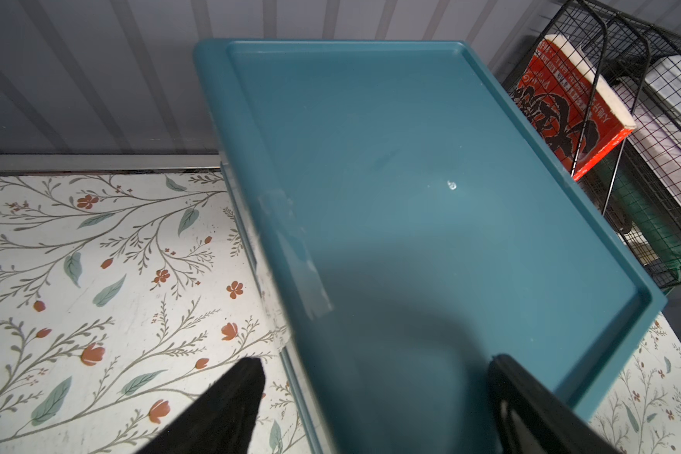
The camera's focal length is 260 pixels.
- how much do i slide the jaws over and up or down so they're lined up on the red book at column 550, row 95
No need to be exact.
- 22 cm to the right, 7 cm up.
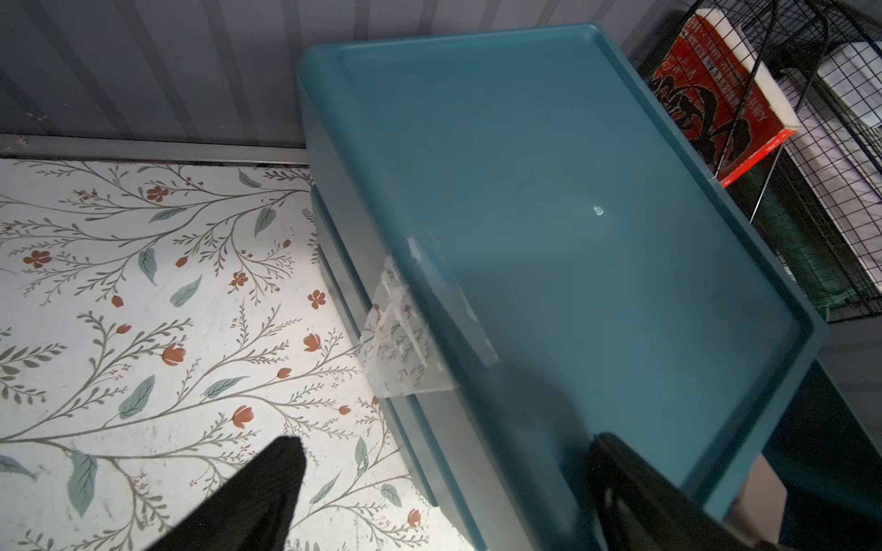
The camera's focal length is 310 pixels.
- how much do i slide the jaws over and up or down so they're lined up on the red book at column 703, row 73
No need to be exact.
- 25 cm to the right, 12 cm up.
